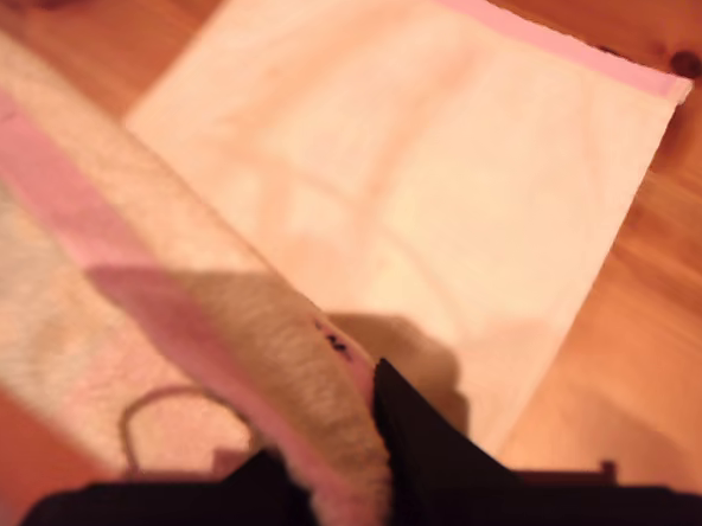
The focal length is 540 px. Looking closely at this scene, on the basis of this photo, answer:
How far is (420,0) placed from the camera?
0.278m

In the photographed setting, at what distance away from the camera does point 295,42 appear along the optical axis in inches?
11.10

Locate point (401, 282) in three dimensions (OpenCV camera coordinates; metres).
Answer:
(0.022, 0.009, 0.236)

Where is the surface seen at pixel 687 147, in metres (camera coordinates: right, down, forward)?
(0.147, -0.051, 0.234)

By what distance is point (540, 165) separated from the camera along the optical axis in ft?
0.794

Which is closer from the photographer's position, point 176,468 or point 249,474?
point 249,474

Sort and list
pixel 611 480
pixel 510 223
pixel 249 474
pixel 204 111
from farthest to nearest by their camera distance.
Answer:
pixel 204 111, pixel 510 223, pixel 611 480, pixel 249 474

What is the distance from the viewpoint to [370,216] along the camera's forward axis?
0.247 m

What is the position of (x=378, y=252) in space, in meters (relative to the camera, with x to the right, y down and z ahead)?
(0.013, -0.005, 0.241)

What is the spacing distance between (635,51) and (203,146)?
21.2 centimetres

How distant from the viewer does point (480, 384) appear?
218mm

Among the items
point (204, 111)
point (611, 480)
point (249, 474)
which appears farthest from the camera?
point (204, 111)

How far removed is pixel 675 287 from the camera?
21.8 cm

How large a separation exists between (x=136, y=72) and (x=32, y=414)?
178 millimetres

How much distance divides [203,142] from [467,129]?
0.130 m

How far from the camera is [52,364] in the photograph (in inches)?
9.63

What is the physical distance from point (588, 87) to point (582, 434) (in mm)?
155

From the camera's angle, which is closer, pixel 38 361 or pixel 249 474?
pixel 249 474

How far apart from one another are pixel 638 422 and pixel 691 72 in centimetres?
16.0

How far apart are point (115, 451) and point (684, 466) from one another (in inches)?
8.85

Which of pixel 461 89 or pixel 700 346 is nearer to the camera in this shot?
pixel 700 346

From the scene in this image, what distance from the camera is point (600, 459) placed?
0.667ft

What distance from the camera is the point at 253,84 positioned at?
0.912ft
